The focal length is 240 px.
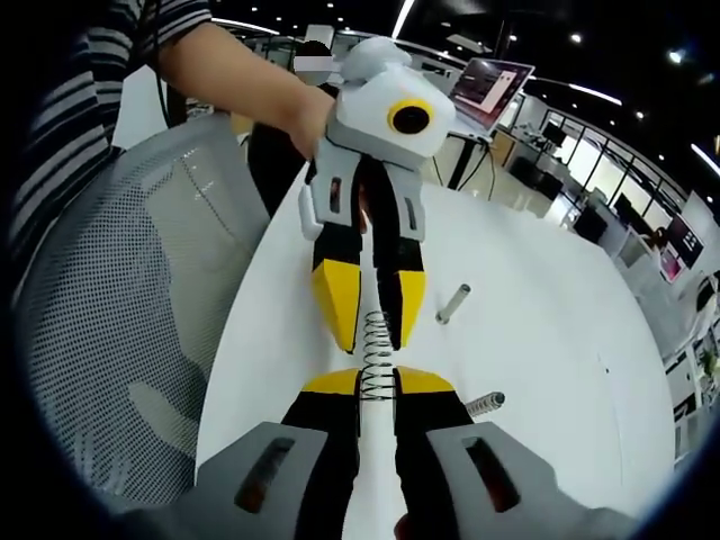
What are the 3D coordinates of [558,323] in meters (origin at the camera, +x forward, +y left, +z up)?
(0.295, -0.314, -0.094)

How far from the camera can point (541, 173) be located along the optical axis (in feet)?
11.993

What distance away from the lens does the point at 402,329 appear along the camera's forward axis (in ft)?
0.433

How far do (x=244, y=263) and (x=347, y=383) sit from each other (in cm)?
23.8

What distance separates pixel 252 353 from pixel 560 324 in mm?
440

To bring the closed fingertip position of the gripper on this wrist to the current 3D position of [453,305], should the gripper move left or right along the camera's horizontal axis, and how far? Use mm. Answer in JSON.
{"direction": "right", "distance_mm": 85}

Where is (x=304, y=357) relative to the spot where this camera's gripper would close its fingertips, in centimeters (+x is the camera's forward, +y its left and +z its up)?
(7.3, 6.2, -2.0)

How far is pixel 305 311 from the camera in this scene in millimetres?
233

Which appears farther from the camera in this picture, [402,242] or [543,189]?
[543,189]

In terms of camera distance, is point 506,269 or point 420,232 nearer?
point 420,232

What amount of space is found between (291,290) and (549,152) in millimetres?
5771

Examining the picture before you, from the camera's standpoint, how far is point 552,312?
0.312 metres

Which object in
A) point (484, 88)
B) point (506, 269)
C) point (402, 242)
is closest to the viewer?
point (402, 242)

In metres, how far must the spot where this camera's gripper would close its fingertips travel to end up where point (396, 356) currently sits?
0.099

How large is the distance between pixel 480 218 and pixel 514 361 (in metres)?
0.328

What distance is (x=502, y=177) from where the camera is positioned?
149.30 inches

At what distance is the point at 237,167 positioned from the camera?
10.30 inches

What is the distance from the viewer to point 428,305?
27.2 centimetres

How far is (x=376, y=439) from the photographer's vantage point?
158 mm

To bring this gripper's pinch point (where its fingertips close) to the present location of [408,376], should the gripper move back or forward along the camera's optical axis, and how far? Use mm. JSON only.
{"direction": "back", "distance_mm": 31}

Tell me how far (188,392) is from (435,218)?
448 millimetres

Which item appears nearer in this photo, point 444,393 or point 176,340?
point 444,393

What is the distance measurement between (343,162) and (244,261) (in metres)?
0.201

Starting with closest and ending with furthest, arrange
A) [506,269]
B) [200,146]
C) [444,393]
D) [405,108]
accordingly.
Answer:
[444,393] → [405,108] → [200,146] → [506,269]

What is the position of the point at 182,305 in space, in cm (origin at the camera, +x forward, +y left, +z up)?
(17.9, 18.2, -3.8)

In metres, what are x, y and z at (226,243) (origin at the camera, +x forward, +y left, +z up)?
(0.248, 0.170, 0.027)

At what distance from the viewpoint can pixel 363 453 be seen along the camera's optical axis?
147 mm
